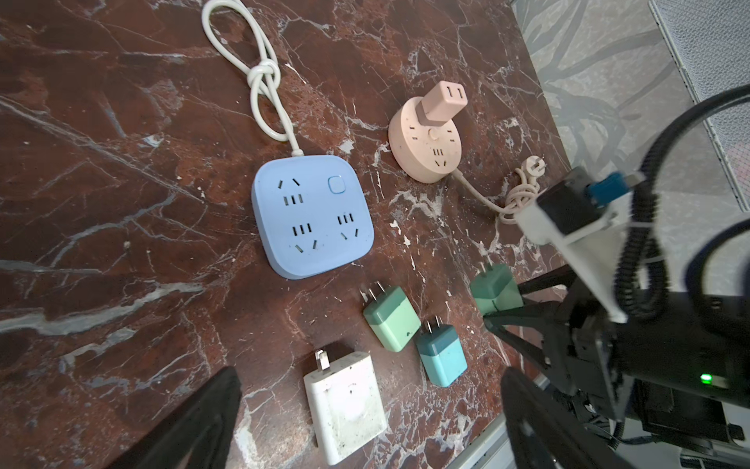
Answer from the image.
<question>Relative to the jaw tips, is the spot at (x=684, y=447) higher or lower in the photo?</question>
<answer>Lower</answer>
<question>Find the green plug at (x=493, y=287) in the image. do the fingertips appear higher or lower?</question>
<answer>Lower</answer>
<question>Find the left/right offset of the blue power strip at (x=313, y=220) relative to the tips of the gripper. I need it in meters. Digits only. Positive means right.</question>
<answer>-0.049</answer>
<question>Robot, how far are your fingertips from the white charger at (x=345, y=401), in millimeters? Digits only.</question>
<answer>134</answer>
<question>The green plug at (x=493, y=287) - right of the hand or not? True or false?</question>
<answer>True</answer>
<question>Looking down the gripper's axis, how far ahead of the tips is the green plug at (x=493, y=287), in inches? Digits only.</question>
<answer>5.5</answer>
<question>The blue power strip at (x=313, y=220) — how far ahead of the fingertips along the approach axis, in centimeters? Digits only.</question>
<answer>14.8</answer>
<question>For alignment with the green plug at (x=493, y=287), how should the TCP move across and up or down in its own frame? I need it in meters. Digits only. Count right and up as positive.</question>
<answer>0.117, -0.068</answer>
